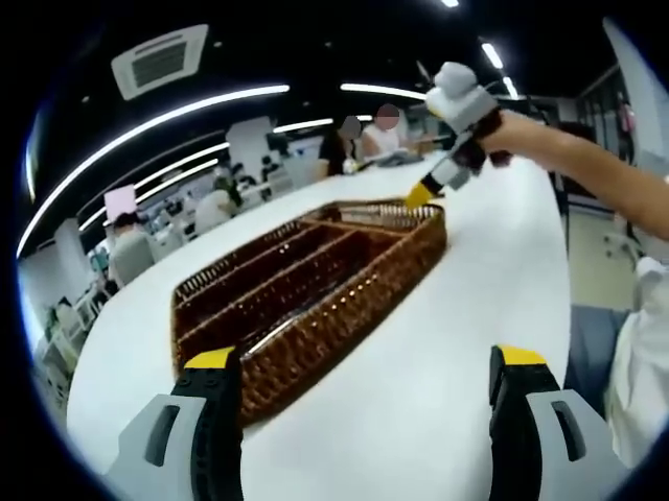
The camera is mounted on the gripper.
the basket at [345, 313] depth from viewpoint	7.2 in
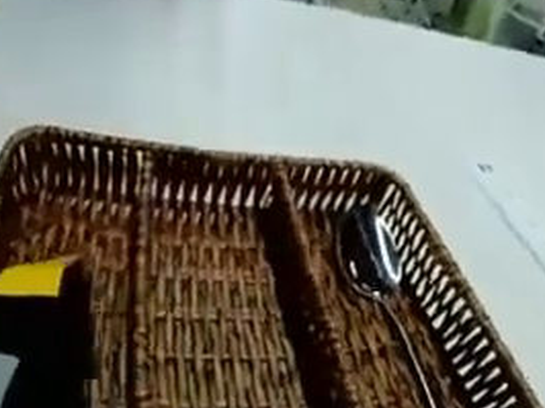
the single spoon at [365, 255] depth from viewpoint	10.3 in
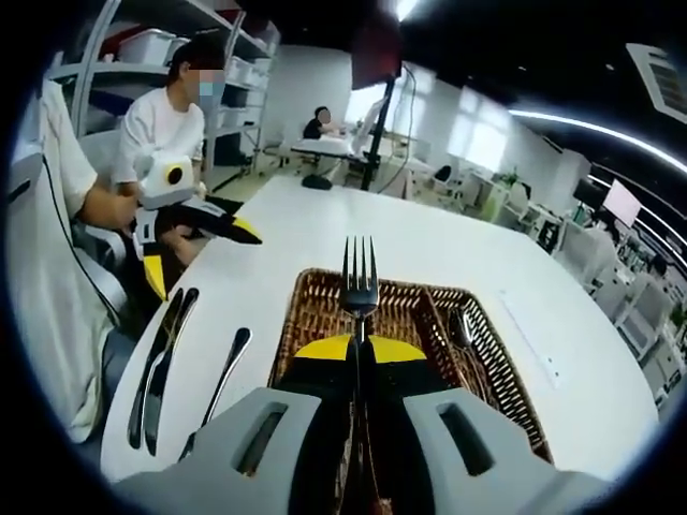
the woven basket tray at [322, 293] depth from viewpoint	11.6 in
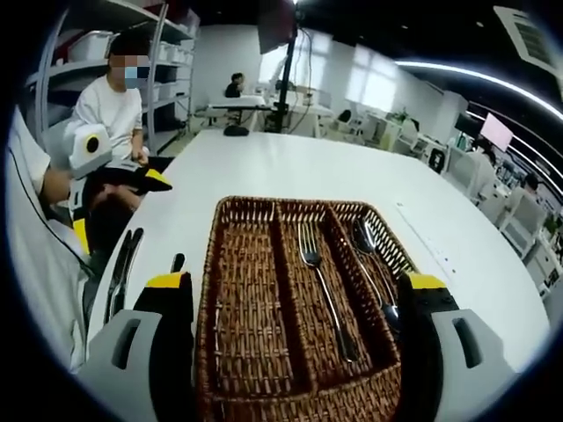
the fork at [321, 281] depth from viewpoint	8.8 in
